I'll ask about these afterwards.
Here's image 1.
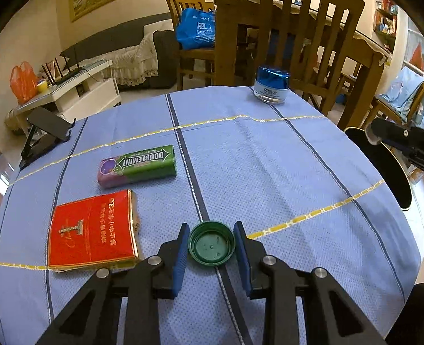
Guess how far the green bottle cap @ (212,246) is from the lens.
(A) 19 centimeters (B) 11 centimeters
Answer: (B)
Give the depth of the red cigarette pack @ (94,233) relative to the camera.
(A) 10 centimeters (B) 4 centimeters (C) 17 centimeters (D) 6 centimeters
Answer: (A)
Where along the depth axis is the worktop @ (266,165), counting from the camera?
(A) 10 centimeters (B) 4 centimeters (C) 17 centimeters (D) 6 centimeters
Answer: (C)
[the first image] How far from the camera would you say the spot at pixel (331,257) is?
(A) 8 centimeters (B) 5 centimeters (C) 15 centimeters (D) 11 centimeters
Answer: (D)
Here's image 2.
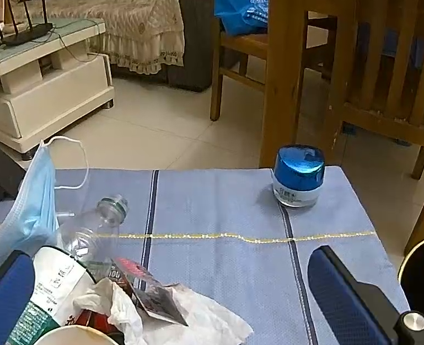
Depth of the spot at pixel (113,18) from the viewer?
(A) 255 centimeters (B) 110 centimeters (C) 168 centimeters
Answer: (C)
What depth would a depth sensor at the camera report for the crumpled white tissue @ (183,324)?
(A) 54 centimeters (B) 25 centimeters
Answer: (B)
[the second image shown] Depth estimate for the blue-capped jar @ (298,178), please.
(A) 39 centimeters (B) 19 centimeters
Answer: (A)
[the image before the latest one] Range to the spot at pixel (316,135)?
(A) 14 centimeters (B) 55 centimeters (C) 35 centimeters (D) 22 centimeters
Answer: (D)
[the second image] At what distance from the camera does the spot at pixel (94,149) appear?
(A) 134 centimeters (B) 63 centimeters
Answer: (A)
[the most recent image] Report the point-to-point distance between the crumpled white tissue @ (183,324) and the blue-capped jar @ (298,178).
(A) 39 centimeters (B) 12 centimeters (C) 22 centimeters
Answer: (C)
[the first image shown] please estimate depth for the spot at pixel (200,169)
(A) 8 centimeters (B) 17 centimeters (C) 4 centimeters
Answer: (B)
